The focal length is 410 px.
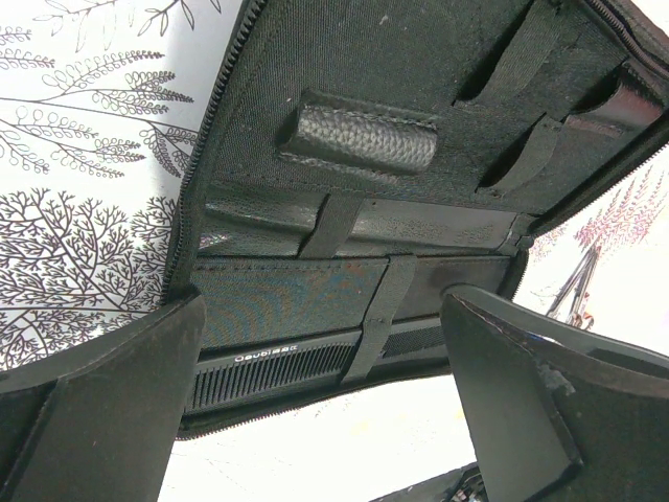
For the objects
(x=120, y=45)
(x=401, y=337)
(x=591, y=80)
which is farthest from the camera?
(x=401, y=337)

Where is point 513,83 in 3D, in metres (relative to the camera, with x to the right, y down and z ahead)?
(0.061, -0.056, 0.133)

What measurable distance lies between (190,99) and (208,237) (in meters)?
0.044

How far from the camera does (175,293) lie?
5.47 inches

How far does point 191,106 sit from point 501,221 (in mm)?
169

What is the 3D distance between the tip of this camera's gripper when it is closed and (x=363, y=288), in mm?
47

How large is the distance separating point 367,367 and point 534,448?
14.9 cm

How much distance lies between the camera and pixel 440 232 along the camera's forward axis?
20.0 centimetres

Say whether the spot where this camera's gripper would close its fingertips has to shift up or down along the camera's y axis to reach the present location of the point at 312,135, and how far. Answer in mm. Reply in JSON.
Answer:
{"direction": "up", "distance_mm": 52}

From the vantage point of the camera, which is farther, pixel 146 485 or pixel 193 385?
pixel 193 385

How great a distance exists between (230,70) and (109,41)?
3.4cm

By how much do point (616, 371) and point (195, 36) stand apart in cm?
12.7

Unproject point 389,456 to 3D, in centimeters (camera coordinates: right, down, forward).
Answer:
(5.4, 17.2, 34.9)

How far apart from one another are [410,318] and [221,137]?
0.512 feet

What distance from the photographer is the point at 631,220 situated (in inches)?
14.07

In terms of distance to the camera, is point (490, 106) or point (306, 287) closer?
point (490, 106)

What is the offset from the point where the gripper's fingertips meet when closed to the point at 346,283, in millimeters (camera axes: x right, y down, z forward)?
(10, -5, 36)

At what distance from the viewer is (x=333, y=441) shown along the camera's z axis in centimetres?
28.0

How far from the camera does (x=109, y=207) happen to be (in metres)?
0.122

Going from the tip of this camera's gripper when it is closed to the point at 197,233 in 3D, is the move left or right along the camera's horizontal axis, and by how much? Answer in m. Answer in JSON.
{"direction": "left", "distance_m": 0.039}

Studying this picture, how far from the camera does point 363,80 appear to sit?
0.118 m

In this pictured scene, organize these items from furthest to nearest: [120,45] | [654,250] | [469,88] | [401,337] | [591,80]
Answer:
1. [654,250]
2. [401,337]
3. [591,80]
4. [469,88]
5. [120,45]

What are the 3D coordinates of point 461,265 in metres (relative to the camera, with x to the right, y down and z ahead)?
(0.075, 0.006, 0.228)

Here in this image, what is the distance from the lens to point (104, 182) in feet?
0.385

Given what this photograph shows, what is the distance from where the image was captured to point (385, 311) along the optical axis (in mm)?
211

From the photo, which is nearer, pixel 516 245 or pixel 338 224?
pixel 338 224

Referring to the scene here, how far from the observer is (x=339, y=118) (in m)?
0.121
